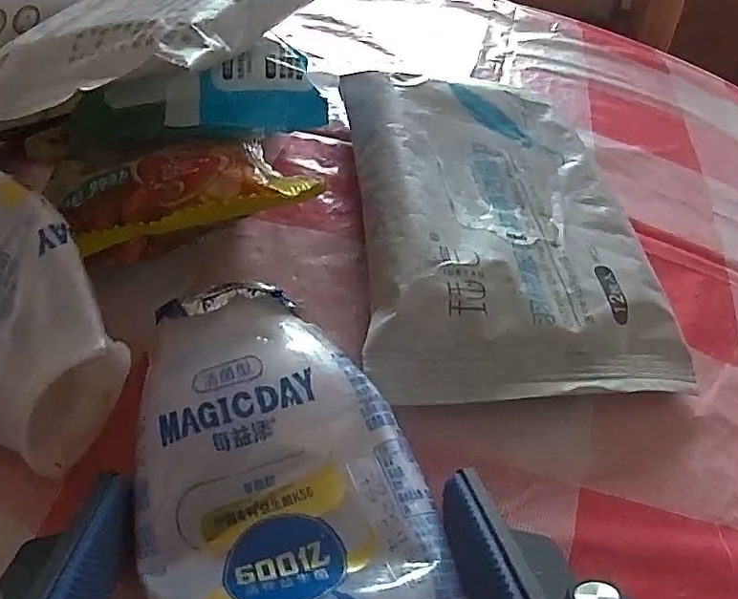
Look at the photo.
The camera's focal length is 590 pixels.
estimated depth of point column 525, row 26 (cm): 31
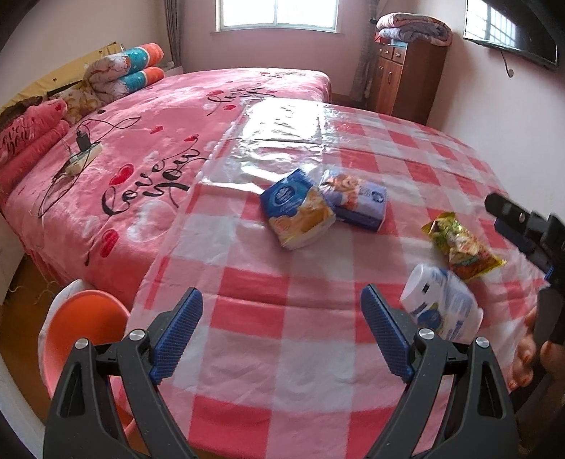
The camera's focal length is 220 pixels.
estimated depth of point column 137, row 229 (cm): 31
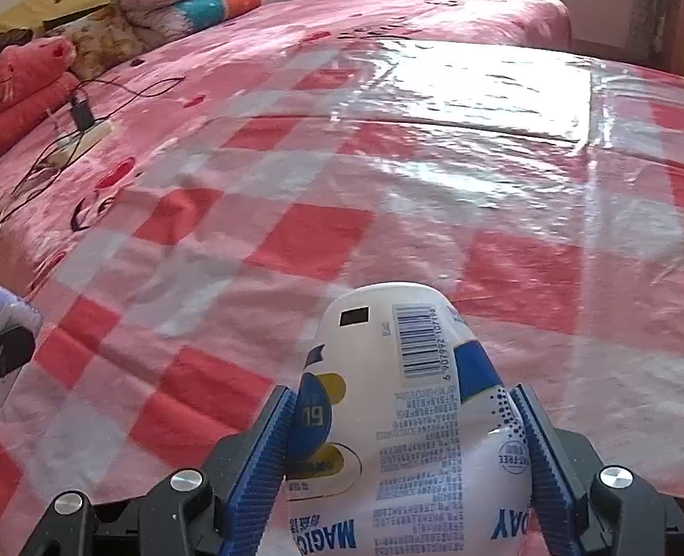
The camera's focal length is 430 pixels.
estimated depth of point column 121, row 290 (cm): 24
